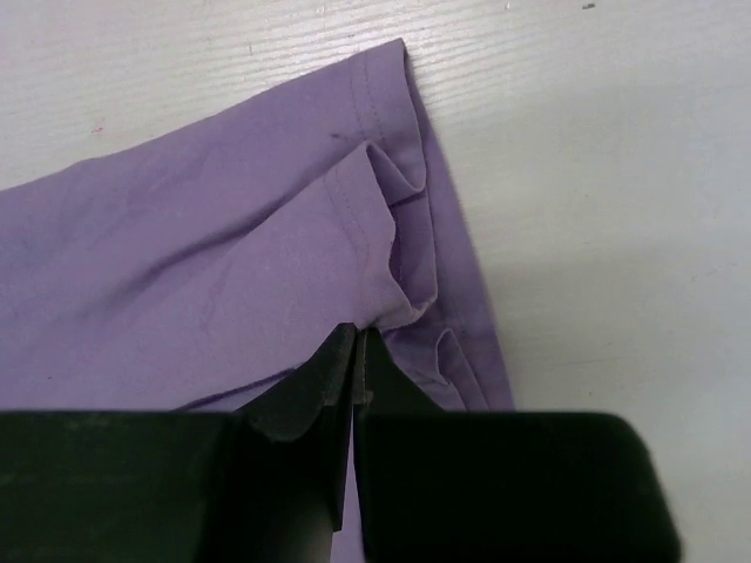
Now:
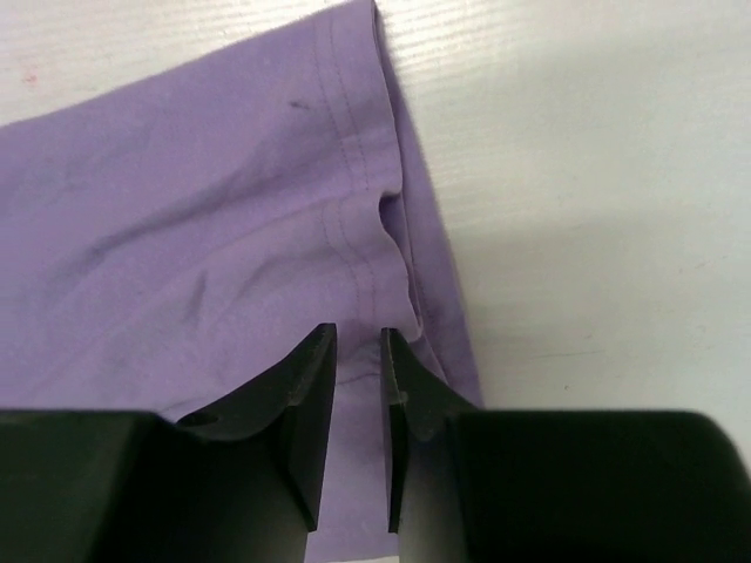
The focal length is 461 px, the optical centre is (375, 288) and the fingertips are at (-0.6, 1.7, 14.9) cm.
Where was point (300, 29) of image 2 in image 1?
[338, 70]
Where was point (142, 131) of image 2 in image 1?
[196, 162]
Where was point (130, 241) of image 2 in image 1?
[184, 259]
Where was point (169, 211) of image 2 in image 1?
[219, 232]
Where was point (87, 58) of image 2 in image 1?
[147, 109]
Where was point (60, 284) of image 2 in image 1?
[120, 300]
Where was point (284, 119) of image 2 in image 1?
[325, 148]
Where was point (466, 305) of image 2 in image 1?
[495, 318]
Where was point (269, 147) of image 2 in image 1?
[311, 172]
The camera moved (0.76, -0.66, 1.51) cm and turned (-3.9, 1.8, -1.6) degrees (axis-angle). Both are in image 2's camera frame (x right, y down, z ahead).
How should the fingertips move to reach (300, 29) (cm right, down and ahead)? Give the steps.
In image 1: (338, 70)
Lens distortion: small
Corrected for the turn = (338, 70) rotated by (3.9, -1.8, 1.6) degrees = (329, 28)
Parallax in x = 329 - 300 = 29 px
Pixels from centre = 329 - 375 = -46 px
Depth = (focal length × move right - pixels from centre × move ahead) / parallax = (461 × 0.76 - (-46) × 1.51) / 29 = (350.36 - (-69.46)) / 29 = 419.82 / 29 = 14.5 cm
Right of the camera = (x - centre x) × depth / focal length = (300 - 375) × 14.5 / 461 = -2.4 cm
Down from the camera = (y - centre y) × depth / focal length = (29 - 288) × 14.5 / 461 = -8.1 cm
Offset = (right, down, depth) - fingertips = (-2.4, -8.1, 14.5) - (-0.6, 1.7, 14.9) = (-1.8, -9.8, -0.4) cm
Is that point where the fingertips would close? no
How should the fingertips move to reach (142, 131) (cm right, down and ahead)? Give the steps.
In image 1: (196, 162)
Lens distortion: small
Corrected for the turn = (196, 162) rotated by (3.9, -1.8, 1.6) degrees = (179, 120)
Parallax in x = 179 - 142 = 37 px
Pixels from centre = 179 - 375 = -196 px
Depth = (focal length × move right - pixels from centre × move ahead) / parallax = (461 × 0.76 - (-196) × 1.51) / 37 = (350.36 - (-295.96)) / 37 = 646.32 / 37 = 17.5 cm
Right of the camera ≈ -9.0 cm
Down from the camera ≈ -6.0 cm
Offset = (right, down, depth) - fingertips = (-9.0, -6.0, 17.5) - (-0.6, 1.7, 14.9) = (-8.4, -7.7, 2.6) cm
Is that point where the fingertips would close? no
